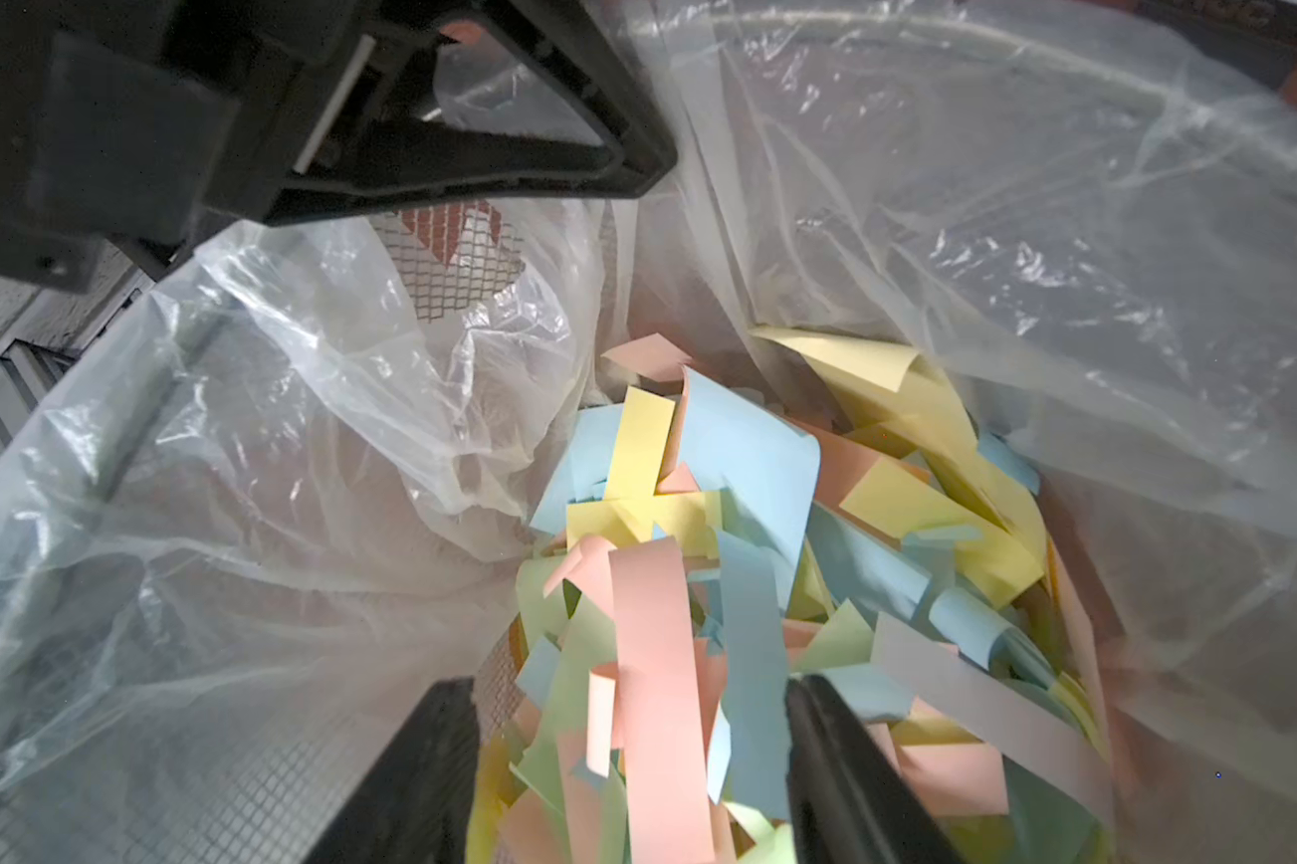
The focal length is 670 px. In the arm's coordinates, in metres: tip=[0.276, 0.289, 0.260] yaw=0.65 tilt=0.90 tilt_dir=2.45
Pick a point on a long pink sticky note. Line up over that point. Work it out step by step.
Long pink sticky note: pixel (653, 702)
Where the gripper would land: (719, 690)
Error right in the picture ~ -0.017 m
Error up in the picture ~ -0.002 m
Picture right, in the arm's axes = (cos(yaw), sin(yaw)) = (cos(0.65), sin(0.65)) = (0.796, 0.605)
Picture up, in the arm's axes = (-sin(yaw), cos(yaw)) = (-0.605, 0.796)
Move = error right * picture right + error up * picture up = -0.017 * (0.796, 0.605) + (-0.002) * (-0.605, 0.796) = (-0.012, -0.012) m
New position = tip + move = (0.276, 0.289) + (-0.012, -0.012) = (0.264, 0.277) m
Length of the move = sqrt((-0.012)**2 + (-0.012)**2) = 0.017 m
Lined up to begin with (within 0.02 m)? 0.017 < 0.02, so yes
